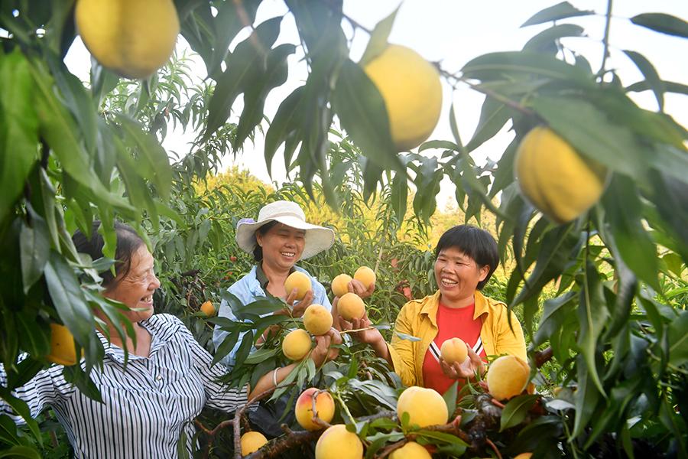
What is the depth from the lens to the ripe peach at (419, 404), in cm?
88.3
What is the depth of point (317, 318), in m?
1.390
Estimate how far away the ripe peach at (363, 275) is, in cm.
206.2
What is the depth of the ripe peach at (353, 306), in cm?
171.2
